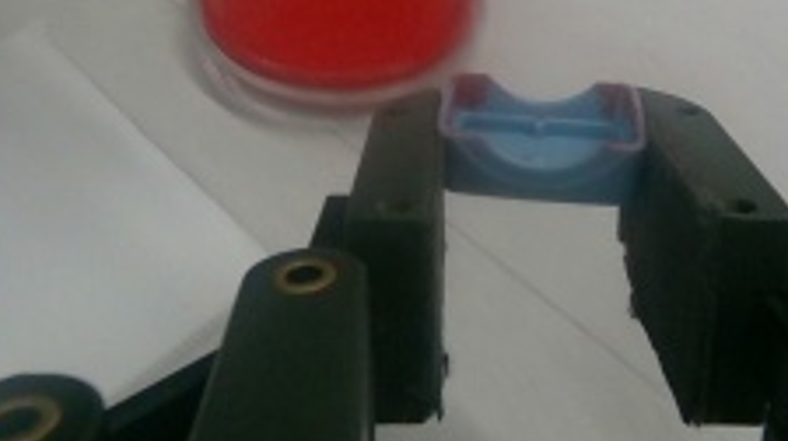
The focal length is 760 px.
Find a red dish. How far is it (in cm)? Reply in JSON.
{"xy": [334, 8], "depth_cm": 20.6}
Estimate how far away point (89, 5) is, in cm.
21.5
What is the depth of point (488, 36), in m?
0.224
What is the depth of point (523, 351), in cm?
15.8
